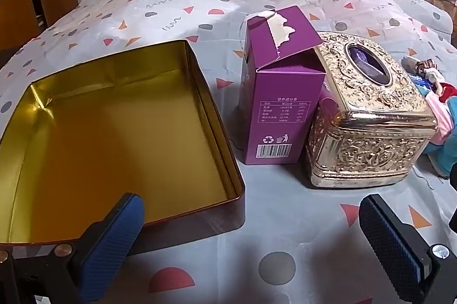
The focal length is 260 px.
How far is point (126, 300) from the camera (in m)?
0.157
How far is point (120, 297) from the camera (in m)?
0.157
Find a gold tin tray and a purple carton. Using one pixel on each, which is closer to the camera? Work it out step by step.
Gold tin tray: at (130, 121), depth: about 30.7 cm
Purple carton: at (282, 74), depth: about 19.6 cm
Depths: 19.6 < 30.7
Closer to the camera: purple carton
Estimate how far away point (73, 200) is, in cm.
21.9
